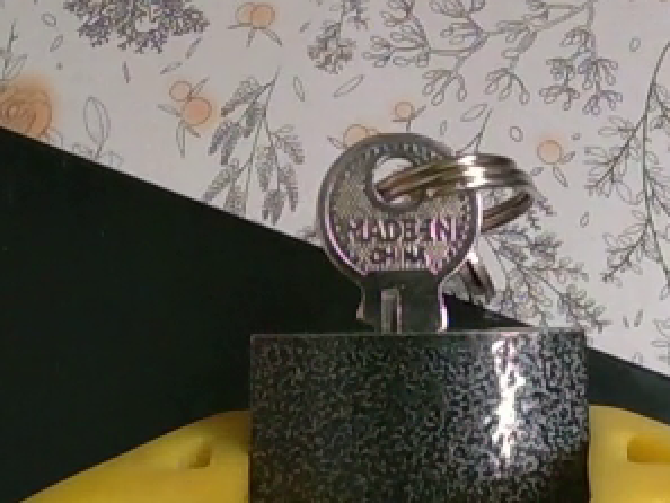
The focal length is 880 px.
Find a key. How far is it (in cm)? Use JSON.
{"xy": [400, 249], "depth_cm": 8.6}
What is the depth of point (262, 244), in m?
0.121
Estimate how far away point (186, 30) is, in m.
0.342
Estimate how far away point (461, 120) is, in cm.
32.1
